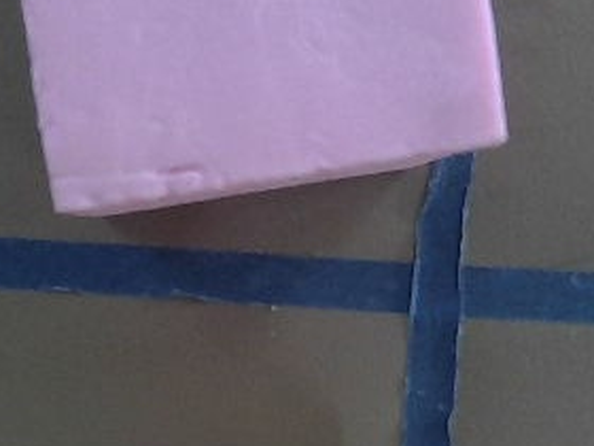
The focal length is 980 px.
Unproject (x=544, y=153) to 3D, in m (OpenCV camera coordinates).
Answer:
(0.041, -0.011, 0.171)

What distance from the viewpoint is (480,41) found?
0.117m

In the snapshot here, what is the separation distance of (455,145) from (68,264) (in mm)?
74

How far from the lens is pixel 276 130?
115 mm

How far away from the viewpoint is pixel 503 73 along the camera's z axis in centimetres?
17.1

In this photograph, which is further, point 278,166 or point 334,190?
point 334,190

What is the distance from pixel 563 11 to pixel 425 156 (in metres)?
0.067

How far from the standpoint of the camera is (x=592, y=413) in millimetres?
172

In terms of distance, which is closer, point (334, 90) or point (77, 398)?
point (334, 90)

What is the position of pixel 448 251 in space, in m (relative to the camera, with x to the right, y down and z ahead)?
(0.025, 0.005, 0.169)

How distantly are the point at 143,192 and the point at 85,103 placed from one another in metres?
0.012

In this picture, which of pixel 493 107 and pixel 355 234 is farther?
pixel 355 234

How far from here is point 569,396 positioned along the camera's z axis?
0.172 metres

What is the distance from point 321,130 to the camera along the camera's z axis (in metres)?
0.116

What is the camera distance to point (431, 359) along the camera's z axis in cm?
16.9

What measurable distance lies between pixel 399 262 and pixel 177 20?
7.0 centimetres

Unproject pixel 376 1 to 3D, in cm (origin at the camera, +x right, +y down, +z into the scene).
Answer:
(0.9, -2.5, 11.6)

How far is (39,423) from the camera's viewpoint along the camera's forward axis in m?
0.163

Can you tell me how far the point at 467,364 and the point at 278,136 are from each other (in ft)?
0.234

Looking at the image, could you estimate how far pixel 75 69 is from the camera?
11.3 centimetres

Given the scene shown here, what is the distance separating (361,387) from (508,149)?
4.7 centimetres
